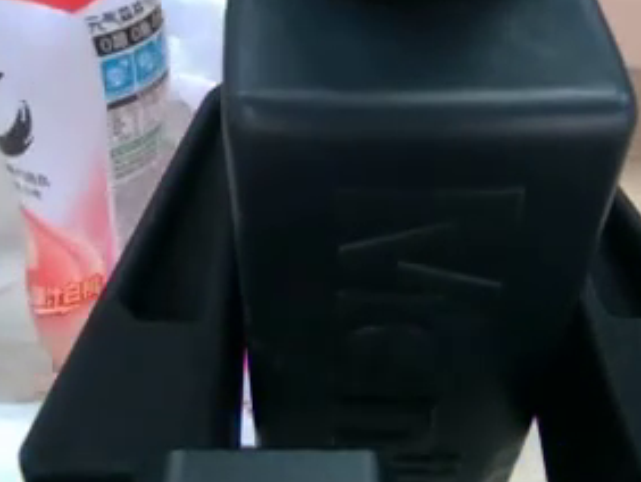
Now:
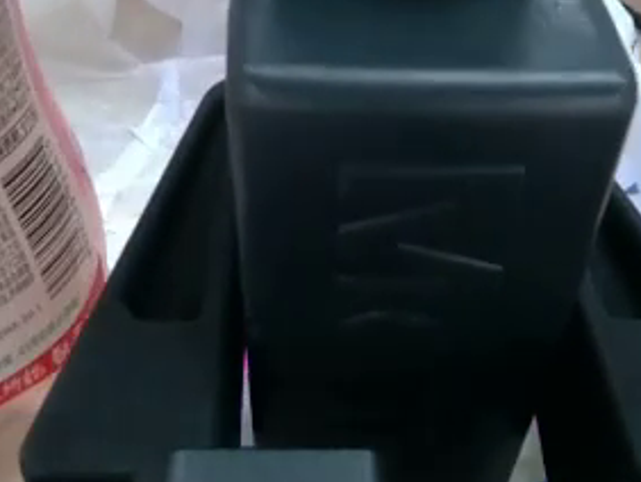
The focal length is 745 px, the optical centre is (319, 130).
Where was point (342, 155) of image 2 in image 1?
on the gripper
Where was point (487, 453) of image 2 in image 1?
on the gripper
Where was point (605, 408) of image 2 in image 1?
on the gripper
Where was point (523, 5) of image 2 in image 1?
on the gripper
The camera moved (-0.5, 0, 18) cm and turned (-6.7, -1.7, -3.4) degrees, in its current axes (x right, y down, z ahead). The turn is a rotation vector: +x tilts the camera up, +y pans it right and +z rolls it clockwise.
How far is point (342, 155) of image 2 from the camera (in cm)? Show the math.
Same point in image 1: it moves with the camera, so can't triangulate
Depth ≈ 6.1 cm
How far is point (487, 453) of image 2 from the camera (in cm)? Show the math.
Same point in image 1: it moves with the camera, so can't triangulate
Depth ≈ 9.1 cm
